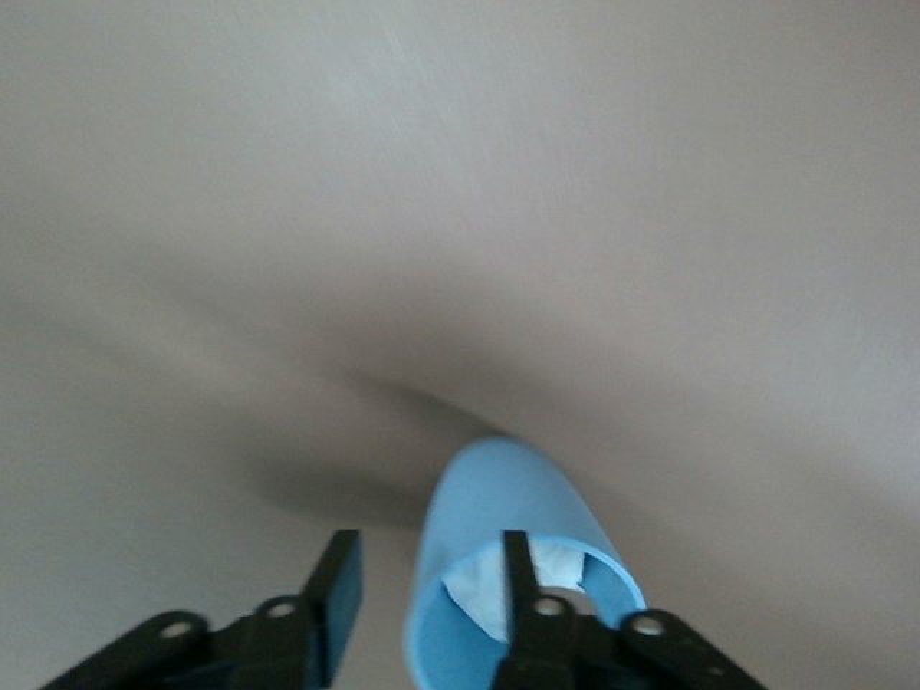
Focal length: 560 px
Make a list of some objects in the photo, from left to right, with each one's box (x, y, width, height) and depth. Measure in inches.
blue plastic cup: [404, 437, 243, 253]; 8.5 in
white tissue paper: [443, 542, 142, 101]; 8.9 in

